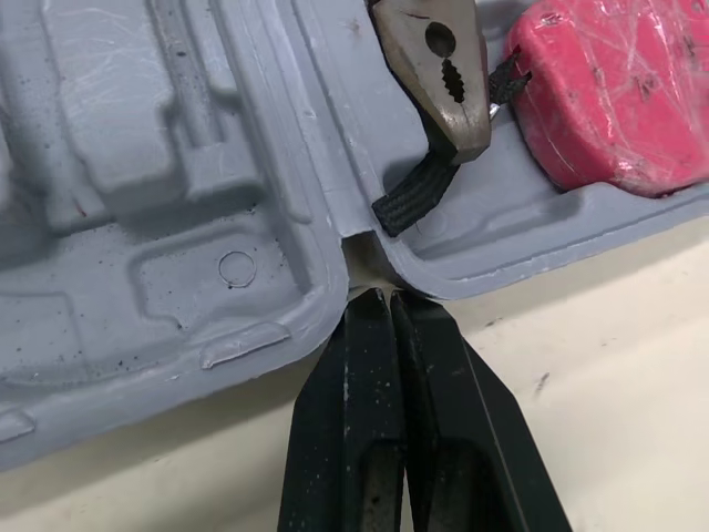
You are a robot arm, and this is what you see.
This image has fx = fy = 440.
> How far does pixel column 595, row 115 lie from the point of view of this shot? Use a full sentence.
From the viewpoint of this photo, pixel column 595, row 115 is 0.101 m away.
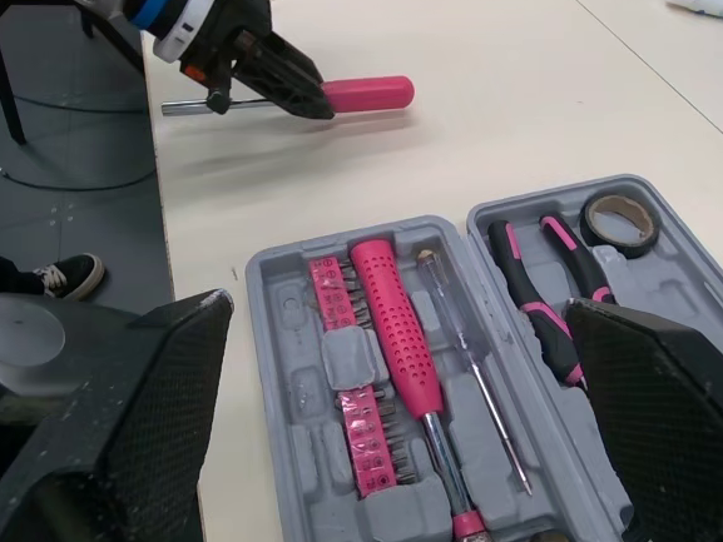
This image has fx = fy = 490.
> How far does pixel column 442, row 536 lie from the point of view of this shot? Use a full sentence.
From the viewpoint of this photo, pixel column 442, row 536 is 0.196 m away.
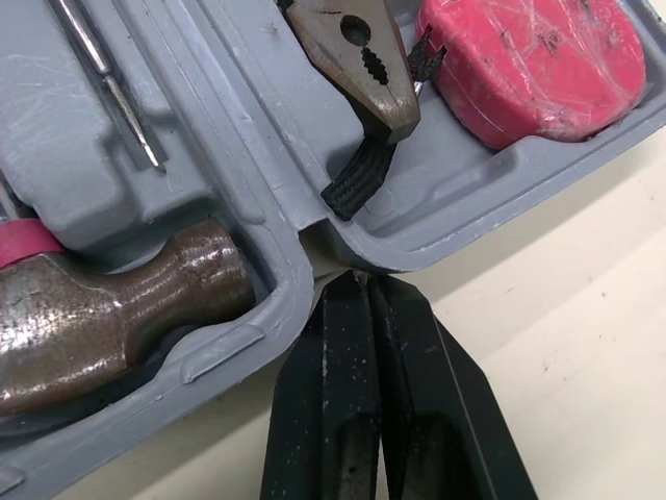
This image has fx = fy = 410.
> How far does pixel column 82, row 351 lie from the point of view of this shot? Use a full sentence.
From the viewpoint of this photo, pixel column 82, row 351 is 0.073 m away.
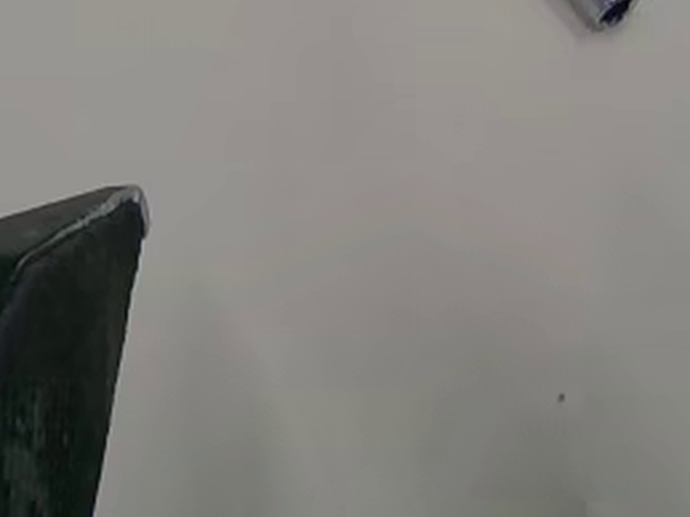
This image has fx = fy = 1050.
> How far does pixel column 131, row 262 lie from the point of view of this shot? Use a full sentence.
From the viewpoint of this photo, pixel column 131, row 262 is 0.101 m away.
